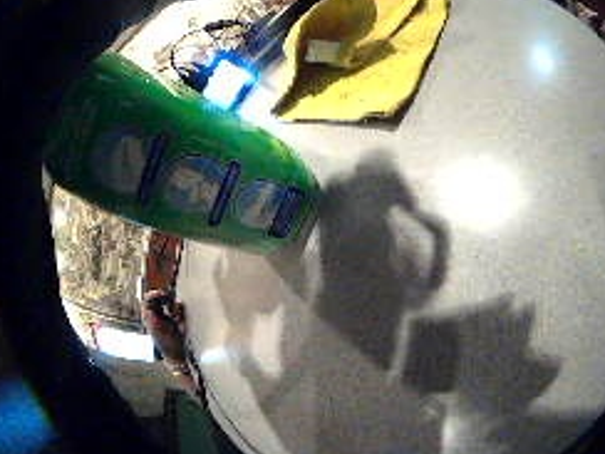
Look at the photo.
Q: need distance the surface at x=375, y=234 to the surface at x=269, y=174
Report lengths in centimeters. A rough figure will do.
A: 5cm
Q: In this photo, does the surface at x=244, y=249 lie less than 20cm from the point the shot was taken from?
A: yes
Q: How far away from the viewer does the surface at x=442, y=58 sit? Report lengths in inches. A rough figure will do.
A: 2in
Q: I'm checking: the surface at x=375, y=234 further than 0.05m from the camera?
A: yes
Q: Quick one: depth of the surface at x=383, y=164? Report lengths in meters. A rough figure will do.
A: 0.08m
